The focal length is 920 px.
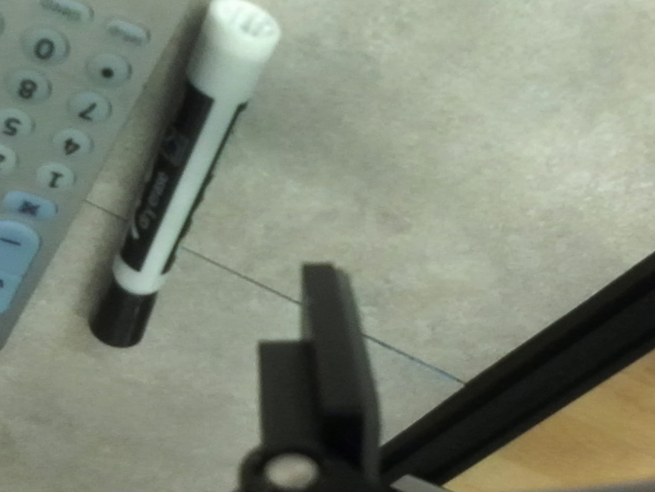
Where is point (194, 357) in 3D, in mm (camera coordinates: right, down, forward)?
(-47, 39, 324)

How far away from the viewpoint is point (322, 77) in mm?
248

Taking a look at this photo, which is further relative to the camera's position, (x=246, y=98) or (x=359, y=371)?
(x=246, y=98)

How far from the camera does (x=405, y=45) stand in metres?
0.245

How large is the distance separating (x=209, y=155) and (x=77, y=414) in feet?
0.478

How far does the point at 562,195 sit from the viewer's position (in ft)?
0.952

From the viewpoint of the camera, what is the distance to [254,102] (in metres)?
0.251

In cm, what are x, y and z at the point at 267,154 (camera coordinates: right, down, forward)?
(-1.7, -2.6, 26.4)

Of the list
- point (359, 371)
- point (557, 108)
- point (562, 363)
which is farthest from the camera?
point (562, 363)

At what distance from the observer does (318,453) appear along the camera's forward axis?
0.107m

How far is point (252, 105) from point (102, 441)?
0.166 meters

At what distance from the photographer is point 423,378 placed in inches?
13.73

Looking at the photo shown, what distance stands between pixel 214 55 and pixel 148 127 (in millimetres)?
40

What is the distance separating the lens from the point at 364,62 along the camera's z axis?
0.247m

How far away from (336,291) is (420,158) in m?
0.144

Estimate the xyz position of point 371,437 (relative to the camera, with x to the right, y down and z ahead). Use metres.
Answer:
(0.005, 0.024, 0.113)

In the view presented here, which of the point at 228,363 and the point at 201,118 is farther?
the point at 228,363

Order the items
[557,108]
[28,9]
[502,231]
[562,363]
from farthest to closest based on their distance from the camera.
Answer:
[562,363]
[502,231]
[557,108]
[28,9]

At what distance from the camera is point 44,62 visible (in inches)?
7.98

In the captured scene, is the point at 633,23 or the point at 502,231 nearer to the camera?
the point at 633,23

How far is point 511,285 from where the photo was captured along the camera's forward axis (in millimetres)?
318

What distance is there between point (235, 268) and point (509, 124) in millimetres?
95
